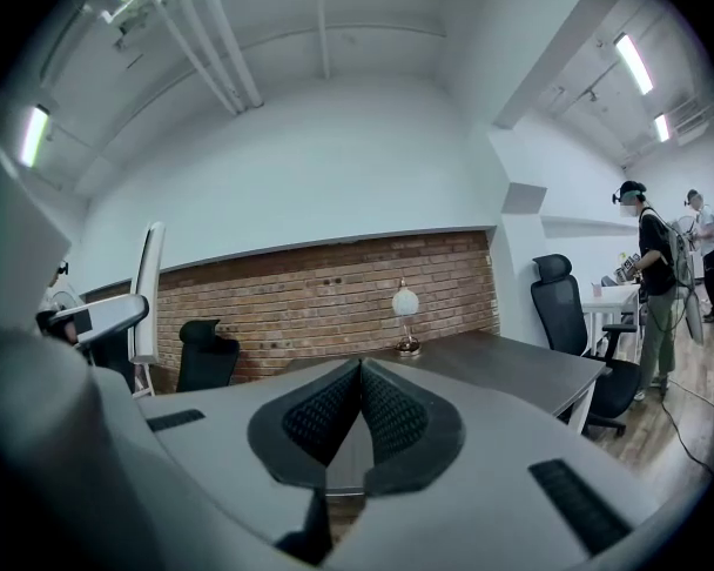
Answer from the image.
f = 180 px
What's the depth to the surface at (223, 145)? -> Approximately 98.6 cm
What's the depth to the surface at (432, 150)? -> Approximately 96.5 cm
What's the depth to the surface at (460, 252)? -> Approximately 105.9 cm
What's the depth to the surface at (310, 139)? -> Approximately 97.5 cm
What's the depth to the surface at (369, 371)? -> Approximately 9.7 cm
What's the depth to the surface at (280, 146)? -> Approximately 97.4 cm
